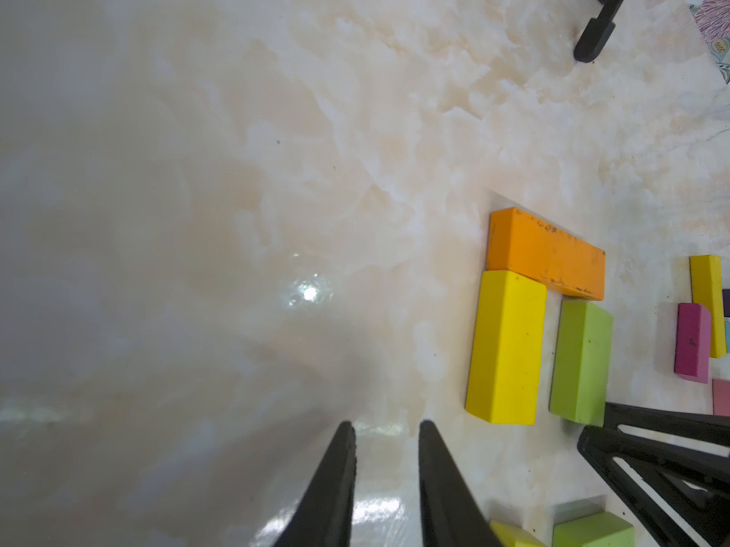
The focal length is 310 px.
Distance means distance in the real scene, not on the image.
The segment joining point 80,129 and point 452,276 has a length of 126 mm.
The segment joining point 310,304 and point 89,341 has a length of 54 mm.
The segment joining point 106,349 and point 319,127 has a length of 85 mm.
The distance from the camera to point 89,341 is 80 mm.
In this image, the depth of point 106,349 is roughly 81 mm.
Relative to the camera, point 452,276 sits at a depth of 133 mm.
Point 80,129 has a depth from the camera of 80 mm.
